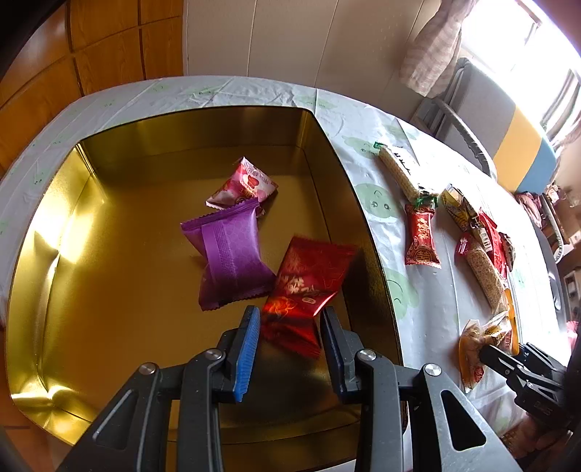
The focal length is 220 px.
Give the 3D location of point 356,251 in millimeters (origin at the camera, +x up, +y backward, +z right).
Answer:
(1, -140, 44)

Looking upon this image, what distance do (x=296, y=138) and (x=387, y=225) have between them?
135 mm

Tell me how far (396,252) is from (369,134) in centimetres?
20.0

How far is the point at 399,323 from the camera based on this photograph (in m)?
0.16

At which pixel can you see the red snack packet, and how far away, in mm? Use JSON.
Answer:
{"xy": [308, 279], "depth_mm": 121}

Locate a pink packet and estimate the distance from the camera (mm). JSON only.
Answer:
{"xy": [243, 185], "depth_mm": 161}

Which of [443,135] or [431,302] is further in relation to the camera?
[443,135]

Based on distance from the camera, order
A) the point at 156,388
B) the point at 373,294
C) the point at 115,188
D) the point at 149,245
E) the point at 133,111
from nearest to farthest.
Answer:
the point at 156,388 < the point at 373,294 < the point at 149,245 < the point at 115,188 < the point at 133,111

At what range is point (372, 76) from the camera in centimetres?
85.7

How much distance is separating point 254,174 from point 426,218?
7.13 inches

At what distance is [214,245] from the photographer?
132 mm

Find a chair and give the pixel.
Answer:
(500,127)

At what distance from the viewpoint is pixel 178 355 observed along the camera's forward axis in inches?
4.97

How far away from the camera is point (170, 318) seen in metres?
0.14

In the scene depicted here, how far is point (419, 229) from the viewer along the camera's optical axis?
0.652 ft

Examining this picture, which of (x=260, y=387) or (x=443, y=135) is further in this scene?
(x=443, y=135)

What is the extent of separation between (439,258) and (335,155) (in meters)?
0.15

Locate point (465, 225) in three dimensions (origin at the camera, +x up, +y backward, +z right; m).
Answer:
(0.036, -0.217, 0.226)

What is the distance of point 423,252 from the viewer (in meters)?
0.19

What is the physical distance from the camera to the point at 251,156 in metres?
0.22

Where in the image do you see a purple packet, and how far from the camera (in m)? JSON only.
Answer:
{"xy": [229, 257], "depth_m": 0.133}

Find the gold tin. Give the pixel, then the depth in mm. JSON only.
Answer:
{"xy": [108, 297], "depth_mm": 132}
